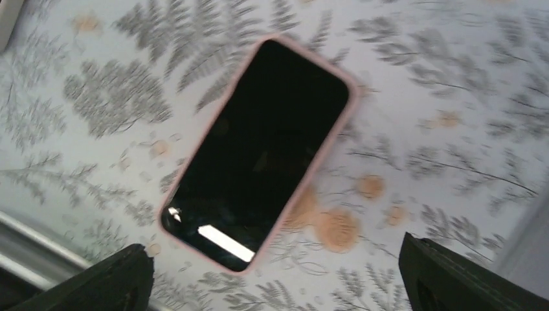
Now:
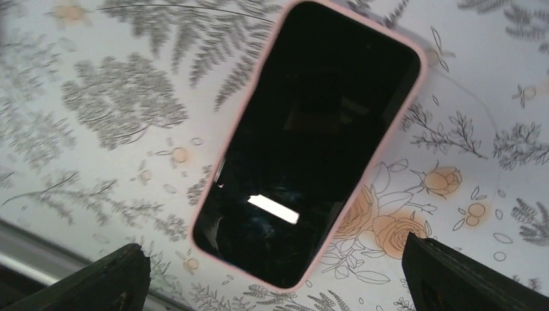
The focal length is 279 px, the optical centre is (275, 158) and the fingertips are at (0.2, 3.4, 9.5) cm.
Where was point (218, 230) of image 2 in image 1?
[183, 218]
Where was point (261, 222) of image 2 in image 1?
[221, 213]
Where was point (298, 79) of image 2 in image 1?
[263, 95]
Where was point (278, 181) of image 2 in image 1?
[237, 177]
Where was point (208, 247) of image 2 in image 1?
[172, 233]
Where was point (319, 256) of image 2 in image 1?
[268, 246]
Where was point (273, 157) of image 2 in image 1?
[235, 157]
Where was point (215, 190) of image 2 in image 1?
[184, 181]
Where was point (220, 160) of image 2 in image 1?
[193, 155]
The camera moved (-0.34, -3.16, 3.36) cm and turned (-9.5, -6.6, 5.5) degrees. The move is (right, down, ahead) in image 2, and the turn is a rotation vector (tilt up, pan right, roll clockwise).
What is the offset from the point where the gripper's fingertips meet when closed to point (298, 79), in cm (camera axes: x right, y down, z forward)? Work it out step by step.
In image 1: (263, 95)
Lens distortion: small
With the camera's turn undone = (263, 95) rotated by (9.5, 6.6, -5.5) degrees = (287, 44)
Shift in y = 44 − 79 = -35 px
Pixels from centre = 44 − 158 = -114 px
Depth = (focal length × move down − pixels from centre × move ahead) / shift = (279 × (-3.16) − (-114) × 3.36) / (-35) = (-881.64 − (-383.04)) / (-35) = -498.6 / (-35) = 14.2 cm
Right of the camera = (x − centre x) × depth / focal length = (298 − 275) × 14.2 / 279 = 1.2 cm
Down from the camera = (y − centre y) × depth / focal length = (79 − 158) × 14.2 / 279 = -4.0 cm
From the fingertips = (right, down, depth) − fingertips = (1.2, -4.0, 14.2) − (0.2, 3.4, 9.5) = (1.0, -7.4, 4.7) cm
Between the fingers? no
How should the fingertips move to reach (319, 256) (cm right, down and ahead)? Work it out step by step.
In image 1: (268, 246)
Lens distortion: small
With the camera's turn undone = (268, 246) rotated by (9.5, 6.6, -5.5) degrees = (306, 196)
Shift in y = 196 − 256 = -60 px
Pixels from centre = 196 − 158 = 38 px
Depth = (focal length × move down − pixels from centre × move ahead) / shift = (279 × (-3.16) − 38 × 3.36) / (-60) = (-881.64 − 127.68) / (-60) = -1009.32 / (-60) = 16.8 cm
Right of the camera = (x − centre x) × depth / focal length = (319 − 275) × 16.8 / 279 = 2.6 cm
Down from the camera = (y − centre y) × depth / focal length = (256 − 158) × 16.8 / 279 = 5.9 cm
From the fingertips = (right, down, depth) − fingertips = (2.6, 5.9, 16.8) − (0.2, 3.4, 9.5) = (2.4, 2.5, 7.3) cm
Between the fingers? no
